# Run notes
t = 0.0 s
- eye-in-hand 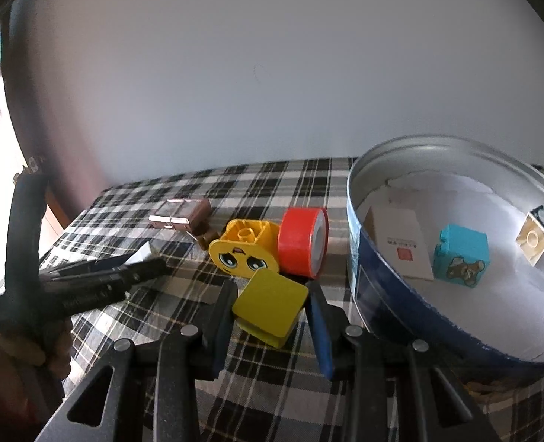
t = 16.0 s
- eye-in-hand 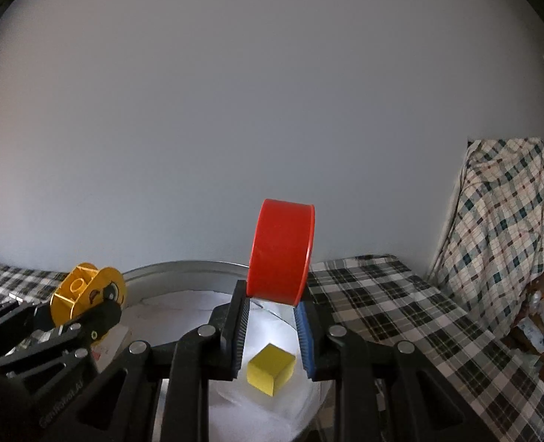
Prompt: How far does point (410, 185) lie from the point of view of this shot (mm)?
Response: 409

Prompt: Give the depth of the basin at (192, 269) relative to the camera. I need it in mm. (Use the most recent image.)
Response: 274

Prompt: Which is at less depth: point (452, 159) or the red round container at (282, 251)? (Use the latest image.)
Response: red round container at (282, 251)

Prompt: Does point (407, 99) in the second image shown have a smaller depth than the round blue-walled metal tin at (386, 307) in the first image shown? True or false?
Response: false

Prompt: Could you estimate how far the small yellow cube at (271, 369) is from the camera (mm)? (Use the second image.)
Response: 134

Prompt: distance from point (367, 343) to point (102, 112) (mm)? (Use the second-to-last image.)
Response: 624

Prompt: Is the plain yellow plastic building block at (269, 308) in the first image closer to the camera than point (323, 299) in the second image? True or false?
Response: true

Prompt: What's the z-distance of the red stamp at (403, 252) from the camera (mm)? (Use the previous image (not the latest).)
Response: 132

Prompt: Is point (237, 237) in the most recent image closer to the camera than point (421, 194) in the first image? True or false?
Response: false

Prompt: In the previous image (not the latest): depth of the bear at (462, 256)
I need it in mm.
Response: 115

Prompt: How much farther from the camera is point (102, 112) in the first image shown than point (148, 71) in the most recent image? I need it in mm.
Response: 122

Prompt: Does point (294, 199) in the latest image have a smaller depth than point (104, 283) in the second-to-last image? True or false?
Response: false

